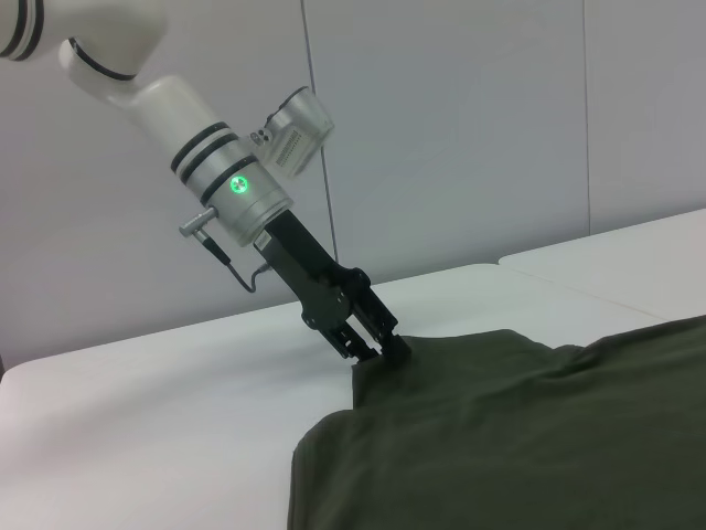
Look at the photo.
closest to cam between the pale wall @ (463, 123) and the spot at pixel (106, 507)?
spot at pixel (106, 507)

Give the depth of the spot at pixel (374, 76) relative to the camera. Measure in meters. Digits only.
0.823

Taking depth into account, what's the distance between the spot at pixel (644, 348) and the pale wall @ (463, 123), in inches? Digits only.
16.6

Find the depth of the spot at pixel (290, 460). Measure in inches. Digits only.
18.6

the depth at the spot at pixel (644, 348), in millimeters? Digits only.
563

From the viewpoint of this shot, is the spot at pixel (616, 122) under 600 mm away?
No

